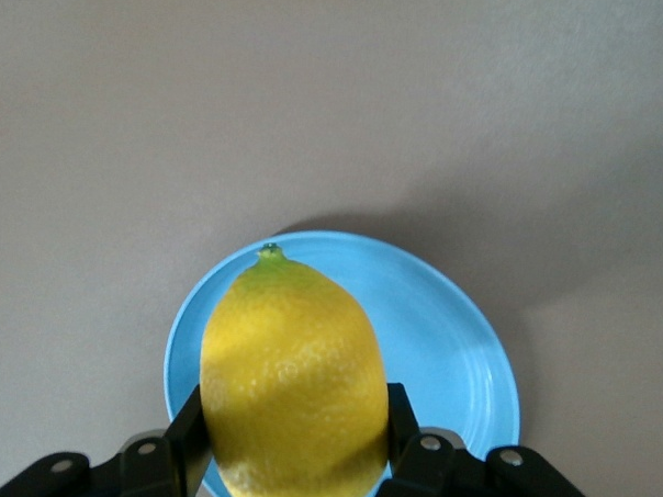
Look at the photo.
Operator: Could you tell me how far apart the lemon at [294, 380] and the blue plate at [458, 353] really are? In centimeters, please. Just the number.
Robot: 13.2
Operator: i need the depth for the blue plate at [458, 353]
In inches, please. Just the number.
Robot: 8.7
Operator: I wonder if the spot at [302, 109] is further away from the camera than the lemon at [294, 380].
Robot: Yes
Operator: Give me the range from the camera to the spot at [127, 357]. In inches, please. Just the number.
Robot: 11.1
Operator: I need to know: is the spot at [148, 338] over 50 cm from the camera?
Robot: No
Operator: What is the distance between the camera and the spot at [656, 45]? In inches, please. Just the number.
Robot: 7.3
